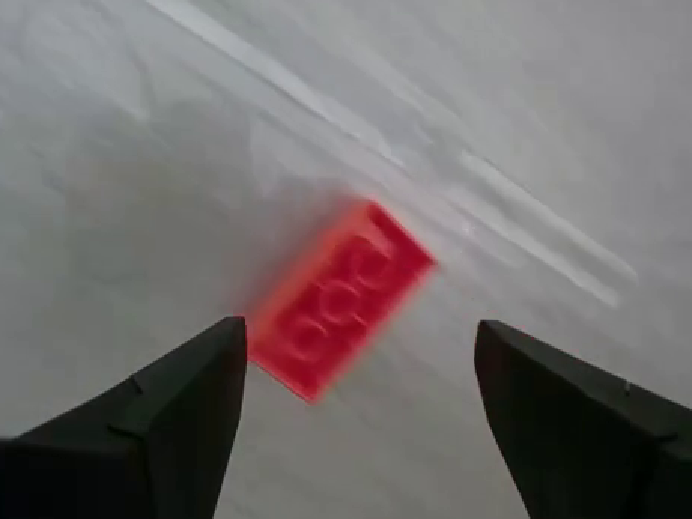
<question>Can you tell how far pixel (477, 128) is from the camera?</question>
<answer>0.184 m</answer>
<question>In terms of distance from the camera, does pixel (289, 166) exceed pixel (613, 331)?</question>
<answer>nope</answer>
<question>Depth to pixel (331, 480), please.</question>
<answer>0.199 m</answer>
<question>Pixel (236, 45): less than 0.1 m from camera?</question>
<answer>nope</answer>
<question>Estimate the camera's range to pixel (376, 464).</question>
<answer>0.203 m</answer>
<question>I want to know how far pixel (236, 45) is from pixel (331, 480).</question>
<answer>0.168 m</answer>
